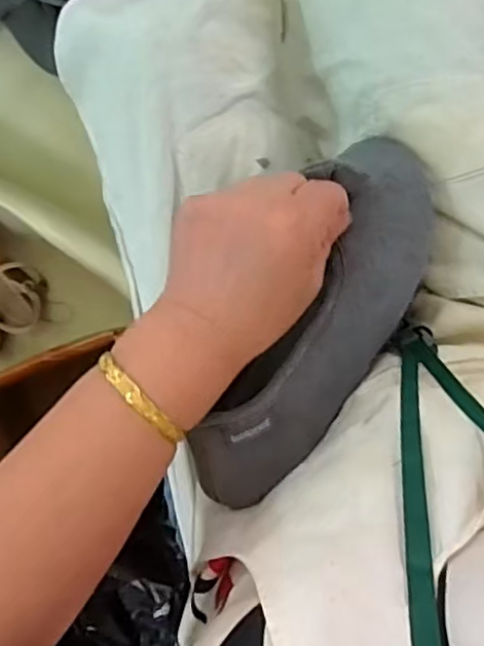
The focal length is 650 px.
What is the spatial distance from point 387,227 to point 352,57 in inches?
4.83

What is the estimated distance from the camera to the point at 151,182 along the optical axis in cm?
42.4

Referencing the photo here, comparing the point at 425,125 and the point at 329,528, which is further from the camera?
the point at 425,125

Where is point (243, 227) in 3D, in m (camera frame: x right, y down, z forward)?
(0.001, -0.048, 0.318)

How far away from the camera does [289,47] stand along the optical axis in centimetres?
50.2

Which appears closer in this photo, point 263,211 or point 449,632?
point 449,632

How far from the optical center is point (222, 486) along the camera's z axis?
0.376 meters

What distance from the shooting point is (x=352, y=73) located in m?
0.418

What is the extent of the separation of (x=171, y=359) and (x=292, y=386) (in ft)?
0.257

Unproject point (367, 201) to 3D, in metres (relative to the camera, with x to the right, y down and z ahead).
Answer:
(0.075, -0.073, 0.383)

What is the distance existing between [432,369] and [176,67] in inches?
9.57

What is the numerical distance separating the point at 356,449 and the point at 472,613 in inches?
4.34

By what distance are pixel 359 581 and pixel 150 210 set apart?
26.9 centimetres

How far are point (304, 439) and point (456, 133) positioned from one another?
0.670ft

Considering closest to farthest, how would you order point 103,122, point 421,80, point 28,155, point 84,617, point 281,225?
point 281,225, point 421,80, point 103,122, point 84,617, point 28,155

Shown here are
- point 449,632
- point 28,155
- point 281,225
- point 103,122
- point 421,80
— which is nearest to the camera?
point 449,632

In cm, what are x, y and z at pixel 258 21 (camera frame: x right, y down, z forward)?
(1.2, -22.5, 46.6)

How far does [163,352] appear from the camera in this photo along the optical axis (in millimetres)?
328

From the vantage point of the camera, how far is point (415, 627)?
0.723ft

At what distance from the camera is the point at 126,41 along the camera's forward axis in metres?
0.418

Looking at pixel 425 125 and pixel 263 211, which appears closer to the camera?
pixel 263 211

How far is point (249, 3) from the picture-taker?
0.459m

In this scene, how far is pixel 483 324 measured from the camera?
400 mm
